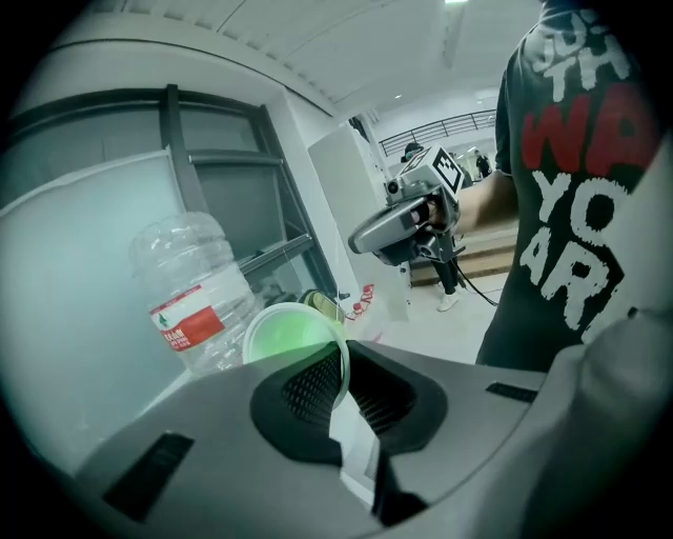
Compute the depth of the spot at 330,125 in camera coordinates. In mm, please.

1770 millimetres

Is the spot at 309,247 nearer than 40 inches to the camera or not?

Nope

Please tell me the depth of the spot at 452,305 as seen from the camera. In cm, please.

139 centimetres

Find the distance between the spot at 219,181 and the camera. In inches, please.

35 inches

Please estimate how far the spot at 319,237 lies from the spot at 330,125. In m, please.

1.69 metres

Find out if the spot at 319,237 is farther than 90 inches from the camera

Nope

